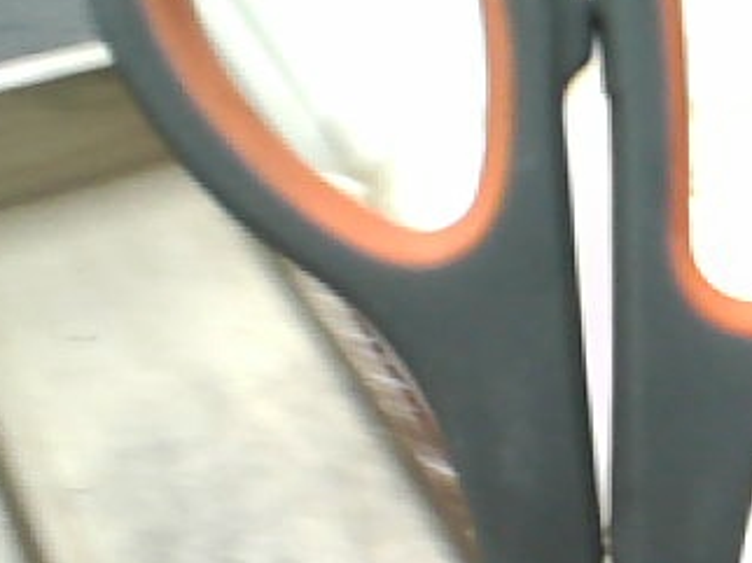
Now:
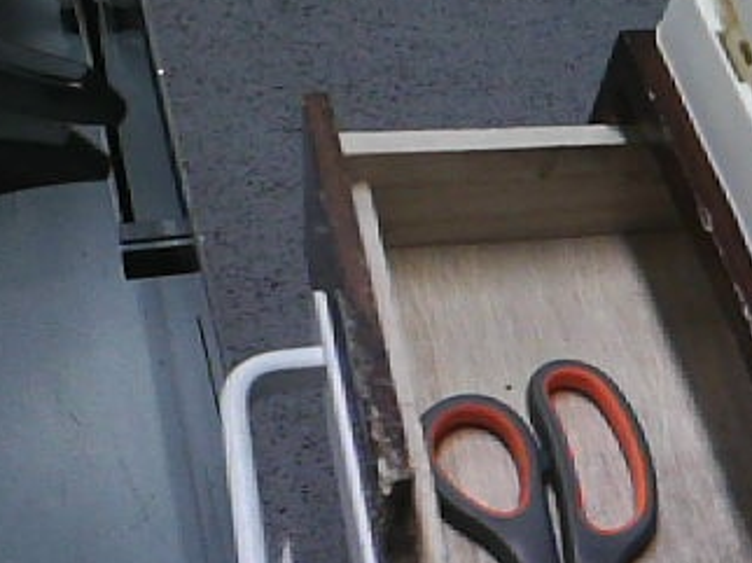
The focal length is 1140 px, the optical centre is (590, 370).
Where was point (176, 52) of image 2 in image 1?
out of view
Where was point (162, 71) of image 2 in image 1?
out of view
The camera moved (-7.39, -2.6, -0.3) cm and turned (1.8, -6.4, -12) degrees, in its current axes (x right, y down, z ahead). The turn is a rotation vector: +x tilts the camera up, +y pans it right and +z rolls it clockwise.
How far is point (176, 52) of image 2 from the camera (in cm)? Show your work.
In image 1: out of view, so can't triangulate
Depth by eye ≈ 61.0 cm
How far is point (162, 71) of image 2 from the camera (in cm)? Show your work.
In image 1: out of view, so can't triangulate
Depth by eye ≈ 60.0 cm
